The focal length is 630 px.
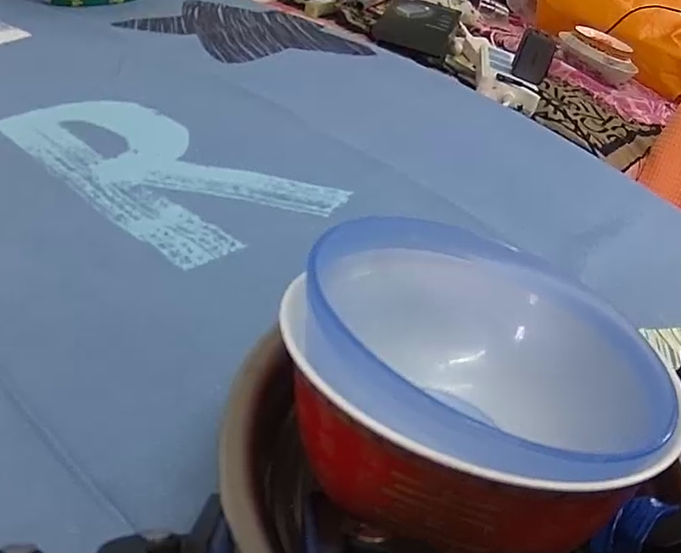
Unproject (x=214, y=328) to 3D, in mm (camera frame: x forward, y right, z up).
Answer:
(242, -49, -20)

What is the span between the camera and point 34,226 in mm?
274

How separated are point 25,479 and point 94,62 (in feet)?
1.23

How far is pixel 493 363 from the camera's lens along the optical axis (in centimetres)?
18.2

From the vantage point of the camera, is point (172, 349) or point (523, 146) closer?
point (172, 349)

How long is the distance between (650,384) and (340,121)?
30.8cm

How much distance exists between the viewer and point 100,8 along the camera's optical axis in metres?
0.59

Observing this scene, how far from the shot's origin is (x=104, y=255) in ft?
0.87

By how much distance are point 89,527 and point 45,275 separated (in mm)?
124

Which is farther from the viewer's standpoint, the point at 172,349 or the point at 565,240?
the point at 565,240

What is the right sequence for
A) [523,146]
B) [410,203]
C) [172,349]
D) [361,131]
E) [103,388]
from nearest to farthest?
[103,388] < [172,349] < [410,203] < [361,131] < [523,146]

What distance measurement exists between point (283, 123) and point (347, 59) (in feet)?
0.54

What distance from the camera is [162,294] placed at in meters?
0.25

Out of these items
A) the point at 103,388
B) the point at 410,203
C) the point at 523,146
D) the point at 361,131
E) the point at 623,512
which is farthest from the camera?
the point at 523,146

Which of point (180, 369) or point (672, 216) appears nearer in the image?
point (180, 369)

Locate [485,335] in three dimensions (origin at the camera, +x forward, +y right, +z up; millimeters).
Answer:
(184, 43, -17)

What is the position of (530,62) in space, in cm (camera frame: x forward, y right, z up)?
(76.6, 24.7, 28.2)

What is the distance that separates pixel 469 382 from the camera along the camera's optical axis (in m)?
0.18

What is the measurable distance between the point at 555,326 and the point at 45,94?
0.37 metres

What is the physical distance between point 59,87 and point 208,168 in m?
0.16

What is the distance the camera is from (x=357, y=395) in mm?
113

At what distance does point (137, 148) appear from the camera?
0.34 meters

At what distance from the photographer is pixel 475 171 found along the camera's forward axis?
1.297 feet
